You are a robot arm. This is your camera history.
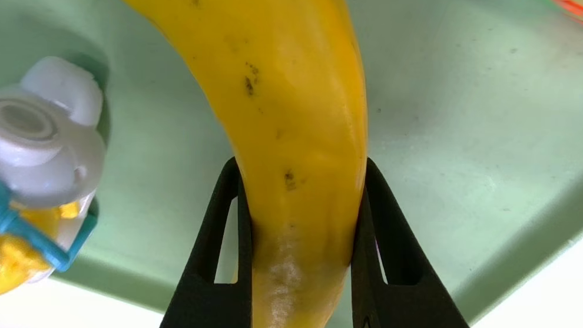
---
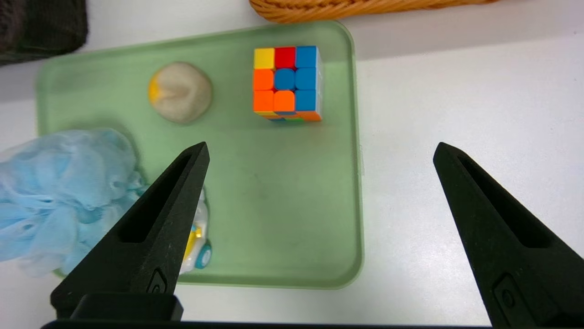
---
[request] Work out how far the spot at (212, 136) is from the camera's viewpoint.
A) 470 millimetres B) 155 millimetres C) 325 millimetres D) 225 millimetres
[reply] C
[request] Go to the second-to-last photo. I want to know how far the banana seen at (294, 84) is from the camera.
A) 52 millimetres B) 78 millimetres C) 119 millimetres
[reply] B
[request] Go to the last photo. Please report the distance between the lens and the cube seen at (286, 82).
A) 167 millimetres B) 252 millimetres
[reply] B
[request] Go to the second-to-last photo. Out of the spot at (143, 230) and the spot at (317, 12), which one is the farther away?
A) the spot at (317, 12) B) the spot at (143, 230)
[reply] B
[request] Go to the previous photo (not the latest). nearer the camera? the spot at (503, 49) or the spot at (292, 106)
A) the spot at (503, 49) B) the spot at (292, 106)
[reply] B
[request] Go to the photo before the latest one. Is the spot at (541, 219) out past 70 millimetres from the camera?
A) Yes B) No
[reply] A
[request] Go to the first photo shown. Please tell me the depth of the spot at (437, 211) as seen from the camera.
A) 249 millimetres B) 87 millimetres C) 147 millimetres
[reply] C
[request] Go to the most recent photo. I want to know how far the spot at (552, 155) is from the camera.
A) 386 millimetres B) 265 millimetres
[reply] B
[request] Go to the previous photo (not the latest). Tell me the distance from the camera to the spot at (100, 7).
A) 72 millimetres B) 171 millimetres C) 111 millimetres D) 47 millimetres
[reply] C
